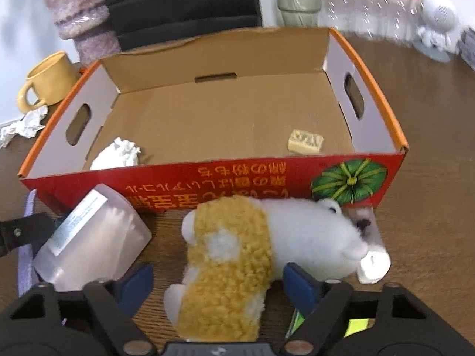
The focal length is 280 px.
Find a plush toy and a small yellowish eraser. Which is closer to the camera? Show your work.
Plush toy: at (242, 241), depth: about 15.6 cm
Small yellowish eraser: at (304, 143), depth: about 24.8 cm
Compare the depths: 15.6 < 24.8
Answer: plush toy
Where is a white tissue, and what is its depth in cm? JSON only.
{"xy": [121, 153], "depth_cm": 25.7}
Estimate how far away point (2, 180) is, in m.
0.342
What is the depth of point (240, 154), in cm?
27.0
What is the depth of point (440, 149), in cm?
23.1
